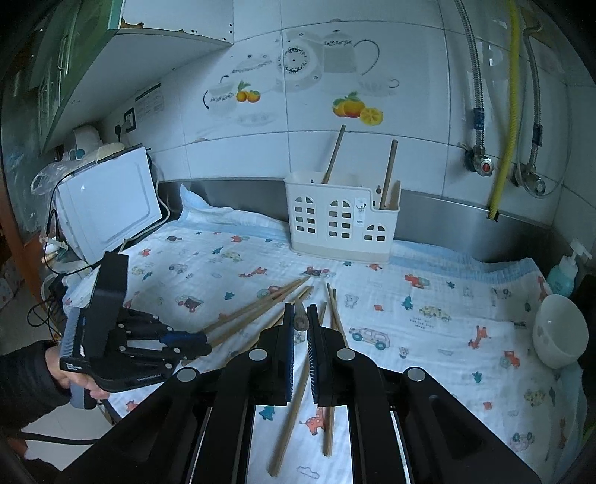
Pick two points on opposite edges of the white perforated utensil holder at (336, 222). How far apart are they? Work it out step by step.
True size ≈ 18.5 cm
Edges: (288, 212), (396, 222)
Apparent size = √((396 − 288)² + (222 − 212)²) = 108 px
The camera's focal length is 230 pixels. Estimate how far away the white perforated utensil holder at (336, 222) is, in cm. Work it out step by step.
Depth = focal length × true size ÷ apparent size = 230 × 18.5 ÷ 108 = 39.4 cm
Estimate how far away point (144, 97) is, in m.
0.500
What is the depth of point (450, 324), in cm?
26.3
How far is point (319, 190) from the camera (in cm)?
35.1
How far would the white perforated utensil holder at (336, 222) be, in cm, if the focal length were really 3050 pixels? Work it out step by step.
Depth = focal length × true size ÷ apparent size = 3050 × 18.5 ÷ 108 = 522.5 cm
